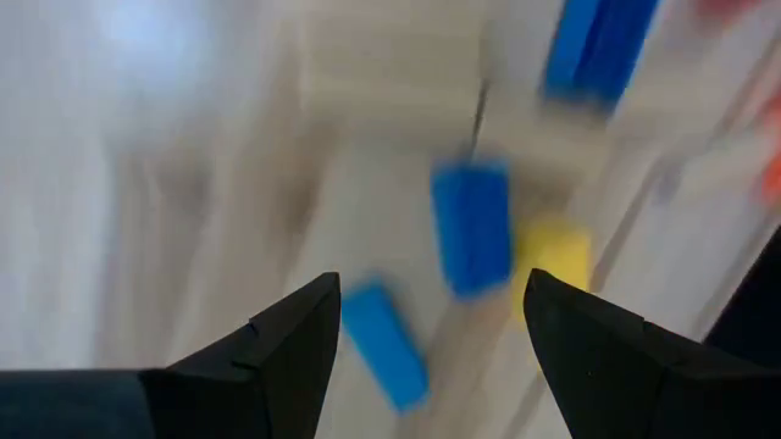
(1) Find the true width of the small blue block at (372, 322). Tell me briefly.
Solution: roughly 2.4 cm
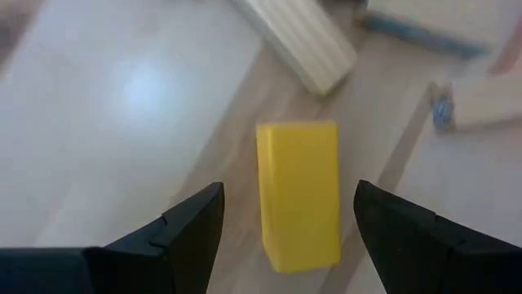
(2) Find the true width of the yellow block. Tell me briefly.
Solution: roughly 3.1 cm
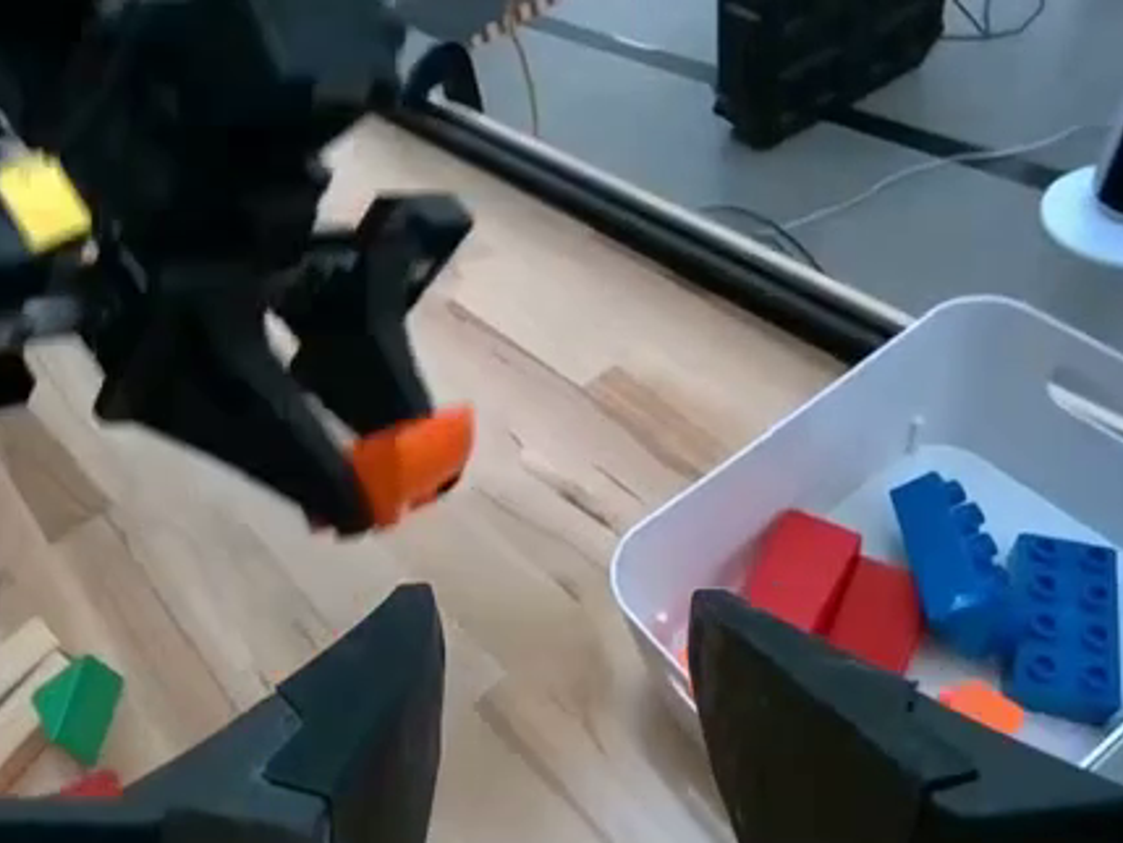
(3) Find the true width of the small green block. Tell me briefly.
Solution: roughly 3.2 cm
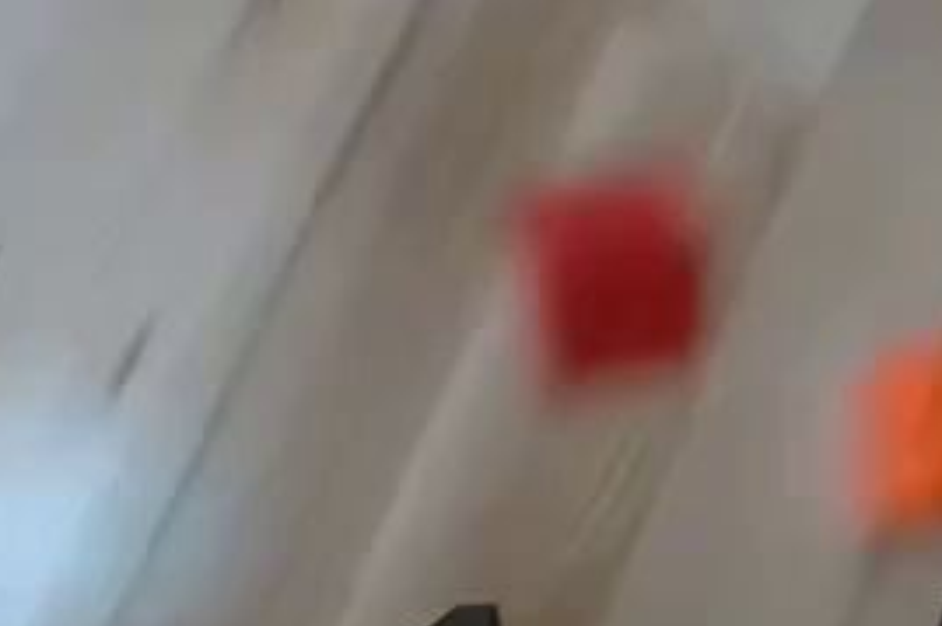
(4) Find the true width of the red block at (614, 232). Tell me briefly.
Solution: roughly 3.4 cm
